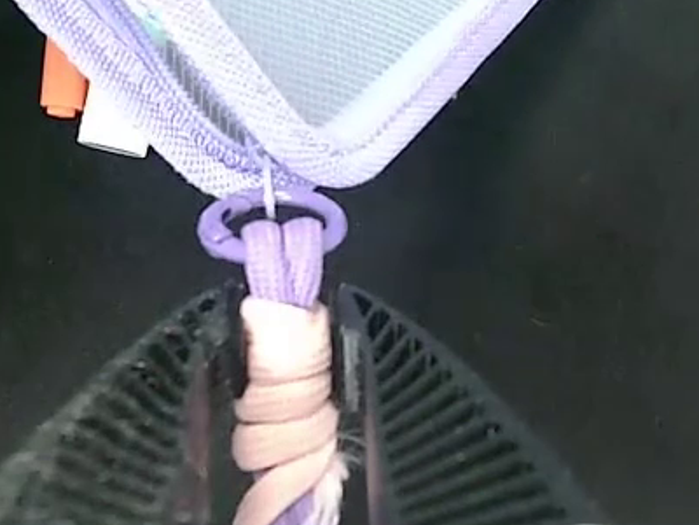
deeper of point (413, 286) and point (194, 104): point (413, 286)
point (682, 147) depth from viewpoint: 0.285 m
point (56, 251) distance from viewpoint: 0.238 m
estimated depth of point (519, 342): 0.274 m
distance point (519, 342) to point (526, 167): 0.060 m
